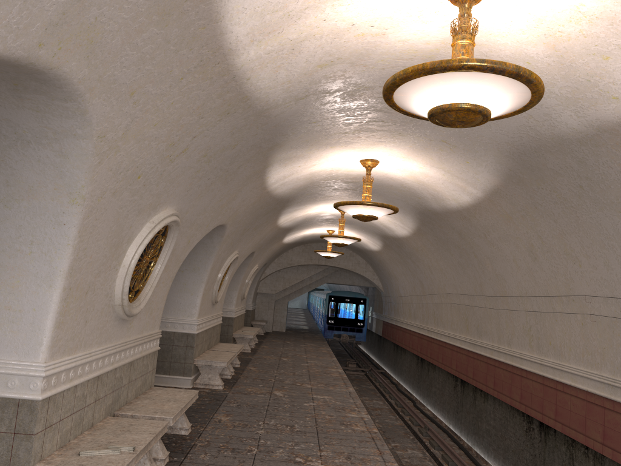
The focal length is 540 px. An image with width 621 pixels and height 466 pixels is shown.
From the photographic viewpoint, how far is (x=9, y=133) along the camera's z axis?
3315 millimetres

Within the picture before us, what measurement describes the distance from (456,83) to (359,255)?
1937cm

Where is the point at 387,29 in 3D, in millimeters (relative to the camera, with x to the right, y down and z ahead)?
(590, -1566, 4139)

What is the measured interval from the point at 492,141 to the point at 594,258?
6.02 feet

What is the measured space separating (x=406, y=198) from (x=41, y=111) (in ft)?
26.4

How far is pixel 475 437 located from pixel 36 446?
9.32 m

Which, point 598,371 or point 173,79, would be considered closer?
point 173,79

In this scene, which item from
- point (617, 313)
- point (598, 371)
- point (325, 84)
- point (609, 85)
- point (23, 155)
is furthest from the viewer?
point (598, 371)

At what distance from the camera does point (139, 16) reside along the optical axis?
8.98 feet

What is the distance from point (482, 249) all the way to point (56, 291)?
7.49m

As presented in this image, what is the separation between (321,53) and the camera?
14.3 ft

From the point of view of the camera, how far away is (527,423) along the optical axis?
8707mm

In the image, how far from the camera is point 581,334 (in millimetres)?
7029

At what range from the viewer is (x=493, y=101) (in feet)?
10.8

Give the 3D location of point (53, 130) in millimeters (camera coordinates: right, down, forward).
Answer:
(-1556, -621, 3250)

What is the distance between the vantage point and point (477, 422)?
1099 centimetres

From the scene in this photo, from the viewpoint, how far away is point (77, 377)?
451cm

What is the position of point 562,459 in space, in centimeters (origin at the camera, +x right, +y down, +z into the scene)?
(353, 317, 754)

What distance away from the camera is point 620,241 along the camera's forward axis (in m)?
5.68

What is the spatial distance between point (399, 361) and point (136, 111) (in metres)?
17.3

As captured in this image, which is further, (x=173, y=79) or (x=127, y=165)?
(x=127, y=165)

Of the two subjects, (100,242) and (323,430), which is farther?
(323,430)

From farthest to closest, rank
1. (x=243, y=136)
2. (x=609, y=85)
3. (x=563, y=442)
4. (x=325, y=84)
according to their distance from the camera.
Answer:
(x=563, y=442) → (x=243, y=136) → (x=325, y=84) → (x=609, y=85)
